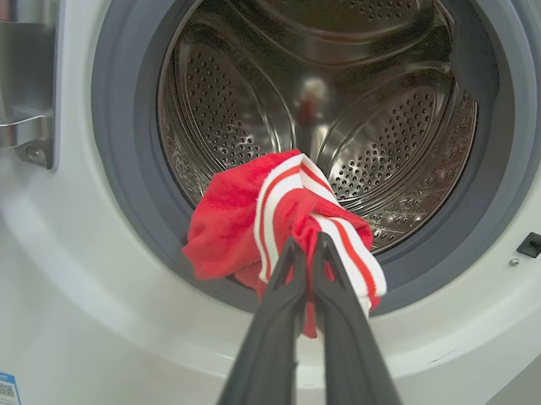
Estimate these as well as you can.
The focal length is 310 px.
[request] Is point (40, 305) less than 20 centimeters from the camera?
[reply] Nope
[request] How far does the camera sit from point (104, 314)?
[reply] Depth: 27.9 centimeters.
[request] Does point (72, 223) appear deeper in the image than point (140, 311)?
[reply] Nope
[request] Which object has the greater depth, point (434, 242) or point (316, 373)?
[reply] It's point (316, 373).
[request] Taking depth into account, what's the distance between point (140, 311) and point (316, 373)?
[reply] Approximately 17.8 centimeters.
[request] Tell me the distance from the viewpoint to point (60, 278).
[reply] It's 25.8 centimeters away.
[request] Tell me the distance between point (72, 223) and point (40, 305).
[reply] Close to 7.9 centimeters.
